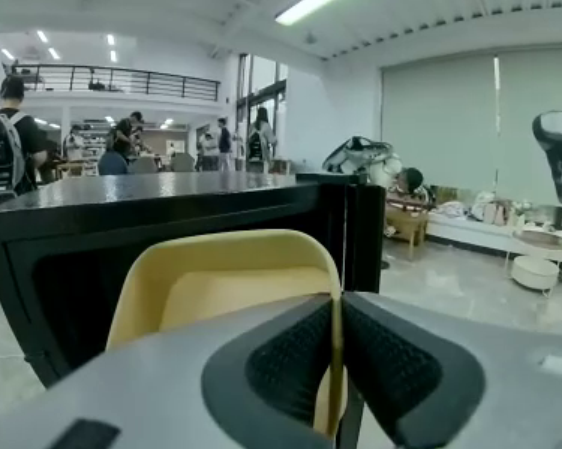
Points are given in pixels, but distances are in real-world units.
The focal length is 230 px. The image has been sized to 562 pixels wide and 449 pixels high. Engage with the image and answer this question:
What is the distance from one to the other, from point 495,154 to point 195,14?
4137mm

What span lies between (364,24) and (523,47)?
2032 mm

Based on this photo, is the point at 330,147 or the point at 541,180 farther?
the point at 330,147

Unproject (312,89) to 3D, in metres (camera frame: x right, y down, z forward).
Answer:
(0.494, -2.476, 3.668)

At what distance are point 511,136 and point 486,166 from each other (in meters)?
0.49

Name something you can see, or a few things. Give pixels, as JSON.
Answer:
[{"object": "container", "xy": [212, 277]}]

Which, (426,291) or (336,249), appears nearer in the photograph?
(336,249)

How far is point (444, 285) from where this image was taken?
1690 mm

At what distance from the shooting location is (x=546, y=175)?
142.6 centimetres

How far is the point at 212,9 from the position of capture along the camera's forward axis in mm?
1999

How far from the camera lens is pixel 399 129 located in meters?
2.82

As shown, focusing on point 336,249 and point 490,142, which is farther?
point 490,142

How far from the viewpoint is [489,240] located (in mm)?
1971

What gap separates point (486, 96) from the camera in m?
1.73

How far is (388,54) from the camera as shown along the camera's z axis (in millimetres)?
2382

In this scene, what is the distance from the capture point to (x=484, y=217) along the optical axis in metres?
2.00

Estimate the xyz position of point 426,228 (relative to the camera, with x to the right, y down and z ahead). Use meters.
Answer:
(1.913, 0.114, 2.652)

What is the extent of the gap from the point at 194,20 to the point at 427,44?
3.06 m
